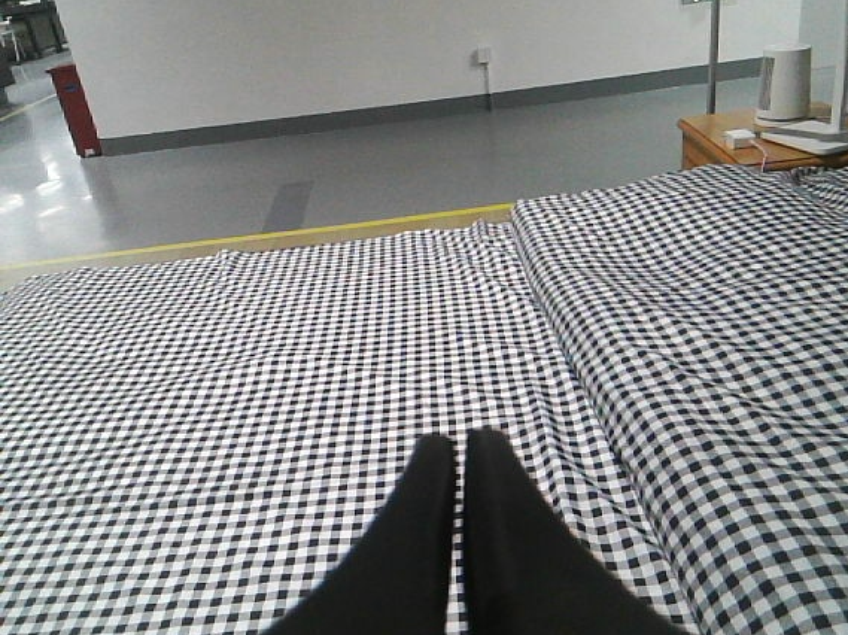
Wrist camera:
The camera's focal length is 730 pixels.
Along whichever side is longest, how long is the white cylinder (meters)? 0.18 m.
